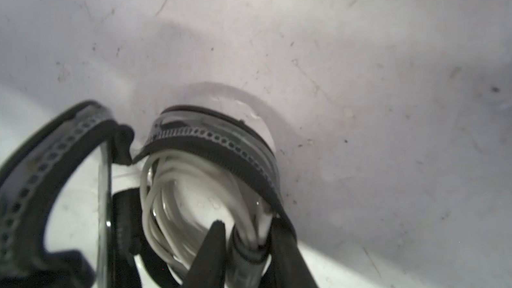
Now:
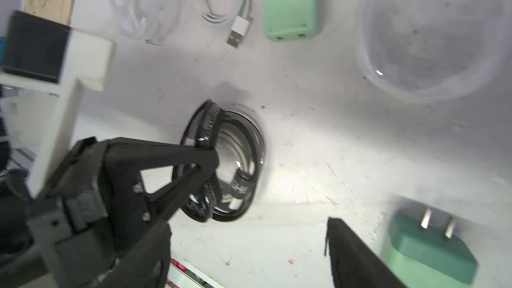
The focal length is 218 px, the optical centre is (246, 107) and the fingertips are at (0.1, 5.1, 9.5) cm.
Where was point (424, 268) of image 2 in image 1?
out of view
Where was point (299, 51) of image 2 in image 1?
[338, 7]
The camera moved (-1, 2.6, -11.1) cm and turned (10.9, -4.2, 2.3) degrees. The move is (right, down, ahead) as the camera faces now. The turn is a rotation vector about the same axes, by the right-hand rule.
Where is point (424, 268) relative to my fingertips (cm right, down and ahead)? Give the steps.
In image 1: out of view, so can't triangulate
Estimated depth ≈ 13.8 cm
Right of the camera ≈ 11.3 cm
Down from the camera ≈ 9.5 cm
Offset = (right, down, depth) - fingertips = (11.3, 9.5, 13.8) - (0.1, 5.1, 9.5) = (11.2, 4.4, 4.3) cm
Would the fingertips close on that exact spot? no
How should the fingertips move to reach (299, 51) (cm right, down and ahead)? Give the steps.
In image 1: (338, 7)
Lens distortion: small
Corrected for the turn = (338, 7) rotated by (-10.9, 4.2, -2.3) degrees = (347, 48)
Shift in x = 347 - 299 = 48 px
Pixels from centre = 347 - 246 = 101 px
Depth = (focal length · move right - pixels from centre · move ahead) / shift = (218 · (-1) - 101 · (-11.1)) / 48 = (-218 - (-1121.1)) / 48 = 903.1 / 48 = 18.8 cm
Right of the camera ≈ 4.6 cm
Down from the camera ≈ -4.5 cm
Offset = (right, down, depth) - fingertips = (4.6, -4.5, 18.8) - (0.1, 5.1, 9.5) = (4.5, -9.6, 9.3) cm
Would the fingertips close on that exact spot? no
